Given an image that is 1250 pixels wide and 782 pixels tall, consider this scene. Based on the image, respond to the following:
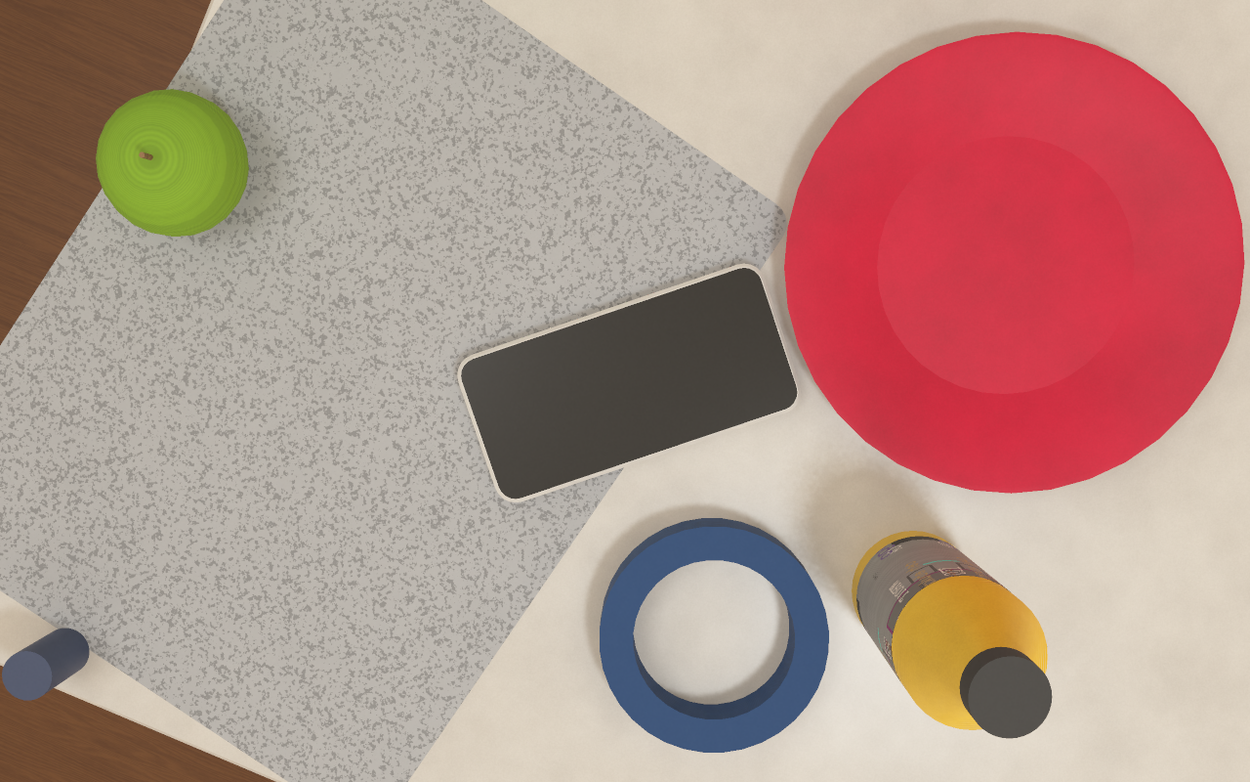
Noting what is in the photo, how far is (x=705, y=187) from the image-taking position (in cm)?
65.2

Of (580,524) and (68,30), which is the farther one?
(68,30)

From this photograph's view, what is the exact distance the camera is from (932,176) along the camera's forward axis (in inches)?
25.47

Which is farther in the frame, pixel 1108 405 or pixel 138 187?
pixel 1108 405

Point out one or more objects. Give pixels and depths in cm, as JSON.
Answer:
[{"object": "bottle", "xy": [953, 635], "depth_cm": 52.3}, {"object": "phone", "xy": [629, 383], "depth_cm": 65.1}]

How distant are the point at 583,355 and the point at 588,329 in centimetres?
1.2

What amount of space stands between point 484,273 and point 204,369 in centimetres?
14.3

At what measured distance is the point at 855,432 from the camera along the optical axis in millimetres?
661

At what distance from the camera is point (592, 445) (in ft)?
2.143

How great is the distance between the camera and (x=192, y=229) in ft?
2.026

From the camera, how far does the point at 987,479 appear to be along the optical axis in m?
0.643

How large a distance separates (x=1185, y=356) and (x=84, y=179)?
1.132m

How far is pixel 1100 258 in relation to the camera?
0.649 metres

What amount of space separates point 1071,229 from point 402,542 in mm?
352

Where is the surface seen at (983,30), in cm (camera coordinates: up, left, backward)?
(16.9, -16.9, -64.6)

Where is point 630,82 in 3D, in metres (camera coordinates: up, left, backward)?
(0.146, -0.003, -0.649)

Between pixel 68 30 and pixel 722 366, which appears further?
pixel 68 30

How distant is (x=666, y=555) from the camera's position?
0.641 metres
